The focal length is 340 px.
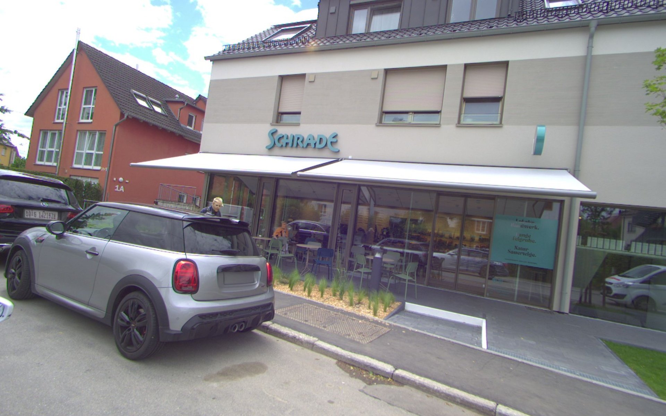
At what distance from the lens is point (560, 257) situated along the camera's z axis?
8.40 metres

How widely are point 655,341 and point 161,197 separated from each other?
78.1 feet

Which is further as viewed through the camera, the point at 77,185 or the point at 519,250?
the point at 77,185

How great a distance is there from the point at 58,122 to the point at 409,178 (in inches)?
986

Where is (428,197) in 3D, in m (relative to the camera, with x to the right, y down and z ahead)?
(3.25, -0.68, 11.84)

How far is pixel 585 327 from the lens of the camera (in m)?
7.01

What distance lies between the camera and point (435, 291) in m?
8.98

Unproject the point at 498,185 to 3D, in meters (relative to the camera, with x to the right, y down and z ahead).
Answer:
(3.06, -0.56, 6.38)

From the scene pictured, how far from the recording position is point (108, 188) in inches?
762

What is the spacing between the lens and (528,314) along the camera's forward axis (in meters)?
7.62

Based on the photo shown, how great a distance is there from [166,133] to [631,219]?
23677mm

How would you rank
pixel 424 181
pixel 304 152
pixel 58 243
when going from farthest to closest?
pixel 304 152
pixel 424 181
pixel 58 243

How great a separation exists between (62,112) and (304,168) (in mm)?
22066

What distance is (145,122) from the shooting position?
20840mm

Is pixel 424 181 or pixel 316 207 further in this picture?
pixel 316 207

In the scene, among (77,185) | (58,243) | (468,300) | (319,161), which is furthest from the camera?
(77,185)

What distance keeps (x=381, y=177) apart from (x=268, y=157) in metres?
4.99

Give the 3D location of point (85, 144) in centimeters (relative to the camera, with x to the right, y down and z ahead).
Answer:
(-1504, -422, 2070)

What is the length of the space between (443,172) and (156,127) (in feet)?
63.9

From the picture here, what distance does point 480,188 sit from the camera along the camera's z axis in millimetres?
6525

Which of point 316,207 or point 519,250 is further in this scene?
point 316,207

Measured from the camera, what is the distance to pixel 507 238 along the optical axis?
9.03 metres

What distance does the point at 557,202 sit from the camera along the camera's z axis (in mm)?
8636
